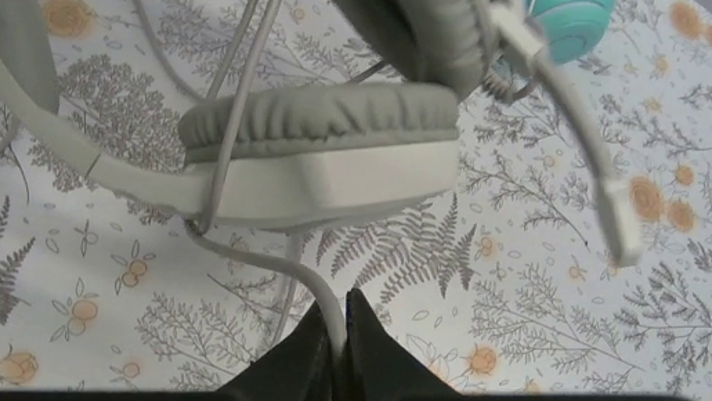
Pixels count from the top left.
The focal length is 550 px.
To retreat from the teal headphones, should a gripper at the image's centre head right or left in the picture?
Left
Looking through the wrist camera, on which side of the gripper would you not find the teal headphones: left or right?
Left
